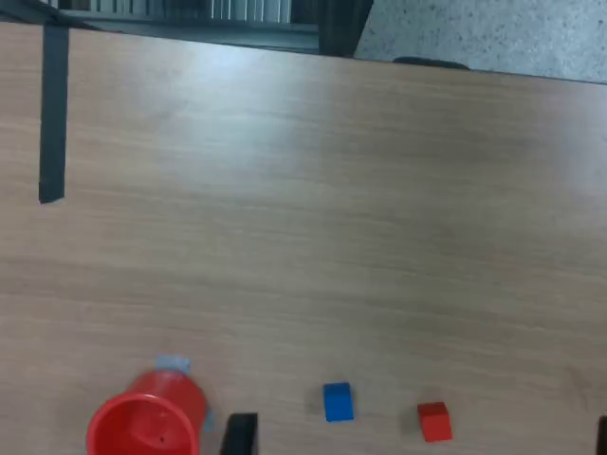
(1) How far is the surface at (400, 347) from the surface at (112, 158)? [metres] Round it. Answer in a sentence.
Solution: The surface at (400, 347) and the surface at (112, 158) are 0.32 m apart.
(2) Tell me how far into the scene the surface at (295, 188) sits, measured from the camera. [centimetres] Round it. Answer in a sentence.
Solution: The surface at (295, 188) sits 53 cm from the camera.
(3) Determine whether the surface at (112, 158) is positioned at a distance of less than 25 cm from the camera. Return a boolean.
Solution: False
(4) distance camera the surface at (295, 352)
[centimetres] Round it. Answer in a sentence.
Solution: From where the picture was taken, the surface at (295, 352) is about 55 cm away.
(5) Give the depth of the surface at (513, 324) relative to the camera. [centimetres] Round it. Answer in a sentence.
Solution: In this image, the depth of the surface at (513, 324) is roughly 54 cm.
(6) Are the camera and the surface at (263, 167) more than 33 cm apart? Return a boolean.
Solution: True
